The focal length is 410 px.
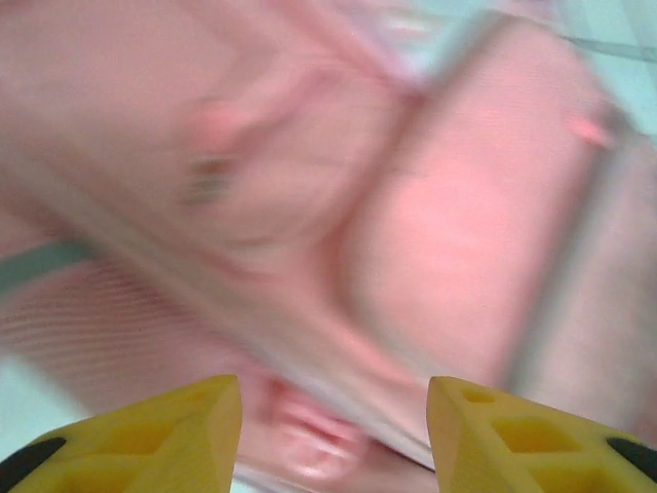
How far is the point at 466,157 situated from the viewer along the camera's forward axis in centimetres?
19.8

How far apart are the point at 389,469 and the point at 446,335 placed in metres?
0.06

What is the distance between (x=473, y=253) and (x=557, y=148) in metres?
0.09

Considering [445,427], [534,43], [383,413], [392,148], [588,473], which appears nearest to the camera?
[588,473]

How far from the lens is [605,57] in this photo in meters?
0.38

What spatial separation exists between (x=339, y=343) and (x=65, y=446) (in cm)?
10.7

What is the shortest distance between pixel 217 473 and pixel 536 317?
170 mm

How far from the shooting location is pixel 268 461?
0.496 feet

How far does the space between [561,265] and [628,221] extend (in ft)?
0.21

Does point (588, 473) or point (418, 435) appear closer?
point (588, 473)

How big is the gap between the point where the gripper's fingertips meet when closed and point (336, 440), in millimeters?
80

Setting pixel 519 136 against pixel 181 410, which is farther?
pixel 519 136

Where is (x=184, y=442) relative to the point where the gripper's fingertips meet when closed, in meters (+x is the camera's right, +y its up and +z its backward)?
(-0.024, 0.004, 0.031)

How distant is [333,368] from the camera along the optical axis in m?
0.16

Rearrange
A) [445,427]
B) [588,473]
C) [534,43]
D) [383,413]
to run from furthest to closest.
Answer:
[534,43], [383,413], [445,427], [588,473]

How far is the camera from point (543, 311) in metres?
0.20

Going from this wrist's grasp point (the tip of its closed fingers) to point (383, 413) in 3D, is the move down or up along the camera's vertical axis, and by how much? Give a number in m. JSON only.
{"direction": "down", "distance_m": 0.030}

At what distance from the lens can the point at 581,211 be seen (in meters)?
0.21

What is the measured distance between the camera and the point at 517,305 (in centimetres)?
19.2

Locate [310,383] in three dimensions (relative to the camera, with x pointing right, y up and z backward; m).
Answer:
(-0.006, -0.052, -0.155)

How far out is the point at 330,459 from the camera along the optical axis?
0.16 meters

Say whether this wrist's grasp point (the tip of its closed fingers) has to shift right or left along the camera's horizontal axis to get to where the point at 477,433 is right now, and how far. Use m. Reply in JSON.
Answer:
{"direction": "right", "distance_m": 0.023}

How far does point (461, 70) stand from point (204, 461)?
0.22 meters

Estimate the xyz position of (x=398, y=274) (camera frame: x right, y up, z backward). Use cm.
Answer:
(3.0, -1.1, -17.1)

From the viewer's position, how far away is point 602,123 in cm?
24.6

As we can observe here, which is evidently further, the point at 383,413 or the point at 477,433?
the point at 383,413

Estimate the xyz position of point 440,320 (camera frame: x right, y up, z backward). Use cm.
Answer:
(4.9, -3.1, -17.5)
